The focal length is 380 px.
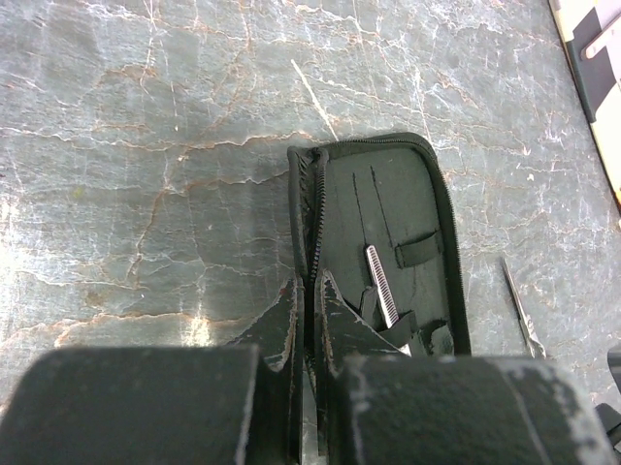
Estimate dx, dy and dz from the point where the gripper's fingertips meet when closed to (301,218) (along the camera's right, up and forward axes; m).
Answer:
(-0.006, 0.026, 0.039)

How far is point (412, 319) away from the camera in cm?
26.2

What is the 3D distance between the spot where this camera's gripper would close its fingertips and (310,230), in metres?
0.040

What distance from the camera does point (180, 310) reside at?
18.8cm

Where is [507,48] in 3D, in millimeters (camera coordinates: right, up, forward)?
(167, 161, 328)

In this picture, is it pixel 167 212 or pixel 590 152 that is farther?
pixel 590 152

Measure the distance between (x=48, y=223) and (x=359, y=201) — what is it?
0.162 m

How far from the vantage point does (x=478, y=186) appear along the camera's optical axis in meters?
0.310

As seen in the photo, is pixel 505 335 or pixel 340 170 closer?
pixel 340 170

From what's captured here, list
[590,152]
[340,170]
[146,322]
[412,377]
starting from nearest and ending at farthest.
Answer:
[412,377], [146,322], [340,170], [590,152]

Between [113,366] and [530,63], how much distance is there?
41.5 centimetres

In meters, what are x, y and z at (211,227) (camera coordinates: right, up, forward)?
(-0.054, 0.003, 0.195)

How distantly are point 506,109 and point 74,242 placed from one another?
1.098 feet

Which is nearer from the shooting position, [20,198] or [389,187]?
[20,198]

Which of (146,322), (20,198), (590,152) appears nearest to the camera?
(20,198)

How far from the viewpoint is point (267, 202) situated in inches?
8.33

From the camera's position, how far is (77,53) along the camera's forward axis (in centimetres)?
16.3

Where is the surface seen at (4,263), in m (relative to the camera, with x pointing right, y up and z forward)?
(-0.126, -0.012, 0.151)

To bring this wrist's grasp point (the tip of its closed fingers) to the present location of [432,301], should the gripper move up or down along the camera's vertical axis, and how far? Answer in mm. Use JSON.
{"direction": "down", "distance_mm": 31}

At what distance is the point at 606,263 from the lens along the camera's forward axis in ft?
1.444

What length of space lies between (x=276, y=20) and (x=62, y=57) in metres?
0.109

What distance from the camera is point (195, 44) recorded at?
0.189 m

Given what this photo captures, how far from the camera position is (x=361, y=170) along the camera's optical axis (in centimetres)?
24.0

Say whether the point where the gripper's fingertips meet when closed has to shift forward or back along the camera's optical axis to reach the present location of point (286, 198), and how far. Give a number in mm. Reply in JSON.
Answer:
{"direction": "forward", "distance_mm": 68}

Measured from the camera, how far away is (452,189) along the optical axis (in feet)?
0.960

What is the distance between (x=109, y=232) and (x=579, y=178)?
0.442 m

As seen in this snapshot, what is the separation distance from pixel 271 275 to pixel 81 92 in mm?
125
